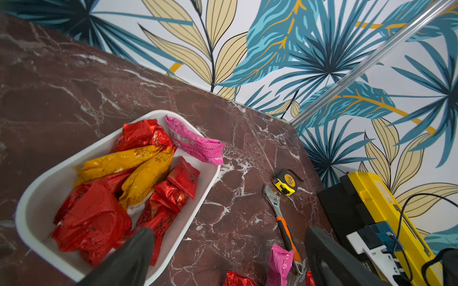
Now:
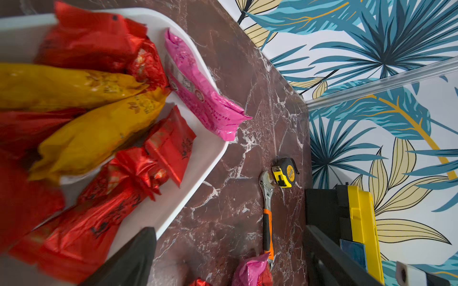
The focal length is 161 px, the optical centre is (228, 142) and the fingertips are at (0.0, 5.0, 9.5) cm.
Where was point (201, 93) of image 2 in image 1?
[192, 140]
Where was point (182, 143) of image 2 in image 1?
[190, 176]
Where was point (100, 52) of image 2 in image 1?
[138, 138]
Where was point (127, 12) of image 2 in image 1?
[145, 116]
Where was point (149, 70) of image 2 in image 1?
[161, 140]
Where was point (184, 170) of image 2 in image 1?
[194, 191]
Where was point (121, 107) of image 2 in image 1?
[152, 161]
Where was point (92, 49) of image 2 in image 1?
[135, 138]
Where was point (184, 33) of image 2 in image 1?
[175, 114]
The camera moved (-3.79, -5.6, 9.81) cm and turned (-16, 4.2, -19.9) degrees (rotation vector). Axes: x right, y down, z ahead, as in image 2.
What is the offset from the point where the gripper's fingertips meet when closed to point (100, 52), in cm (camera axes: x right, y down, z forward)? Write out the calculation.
Match in image 1: (138, 138)
Lens distortion: small
Corrected for the turn = (138, 138) rotated by (16, -4.2, 19.9) degrees = (130, 54)
Parallax in x = 130 - 100 = 30 px
Pixels from centre = 130 - 228 = -98 px
Depth = (focal length · move right - pixels from centre · move ahead) / parallax = (161 · (-3.79) - (-98) · 9.81) / 30 = (-610.19 - (-961.38)) / 30 = 351.19 / 30 = 11.7 cm
Right of the camera ≈ -9.4 cm
Down from the camera ≈ -6.2 cm
From the fingertips = (right, down, depth) - fingertips = (-9.4, -6.2, 11.7) - (0.0, 5.0, 9.5) = (-9.4, -11.2, 2.2) cm
Between the fingers? no
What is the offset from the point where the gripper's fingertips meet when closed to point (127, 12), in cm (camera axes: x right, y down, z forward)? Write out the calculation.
Match in image 1: (145, 116)
Lens distortion: small, but non-square pixels can throw off triangulation
Depth by eye ≈ 14.1 cm
Right of the camera ≈ -8.9 cm
Down from the camera ≈ -10.7 cm
From the fingertips = (right, down, depth) - fingertips = (-8.9, -10.7, 14.1) - (0.0, 5.0, 9.5) = (-8.9, -15.7, 4.6) cm
Between the fingers? no
